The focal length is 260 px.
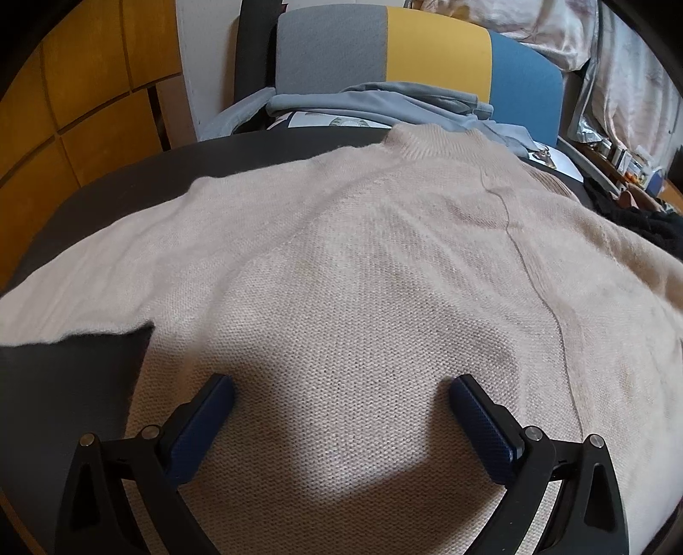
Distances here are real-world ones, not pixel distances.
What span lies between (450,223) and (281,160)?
195 mm

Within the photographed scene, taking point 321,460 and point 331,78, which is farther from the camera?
point 331,78

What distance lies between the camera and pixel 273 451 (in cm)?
9.0

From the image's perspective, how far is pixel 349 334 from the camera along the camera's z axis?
11.9 cm

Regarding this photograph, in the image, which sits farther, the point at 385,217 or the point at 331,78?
the point at 331,78

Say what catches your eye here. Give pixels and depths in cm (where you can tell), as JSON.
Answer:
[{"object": "table", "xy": [77, 384]}, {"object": "chair", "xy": [418, 56]}, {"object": "sweater", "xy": [363, 256], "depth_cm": 14.4}]

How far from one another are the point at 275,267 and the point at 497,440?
0.428 feet

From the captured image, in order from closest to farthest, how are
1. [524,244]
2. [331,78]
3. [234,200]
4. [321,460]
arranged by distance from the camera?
[321,460] → [524,244] → [234,200] → [331,78]

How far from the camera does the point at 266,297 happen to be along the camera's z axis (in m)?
0.129

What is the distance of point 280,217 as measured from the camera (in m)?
0.173

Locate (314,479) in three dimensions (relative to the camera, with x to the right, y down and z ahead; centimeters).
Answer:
(-1.0, 7.0, 8.4)

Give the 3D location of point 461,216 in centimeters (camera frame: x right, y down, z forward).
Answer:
(8.9, -6.0, 17.2)

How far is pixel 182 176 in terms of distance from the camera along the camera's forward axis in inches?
9.96

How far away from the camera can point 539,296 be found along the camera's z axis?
0.137 m

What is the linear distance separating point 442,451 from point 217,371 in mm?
104

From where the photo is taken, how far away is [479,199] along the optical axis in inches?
7.19

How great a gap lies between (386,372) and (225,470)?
0.082m

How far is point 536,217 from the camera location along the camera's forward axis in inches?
7.23
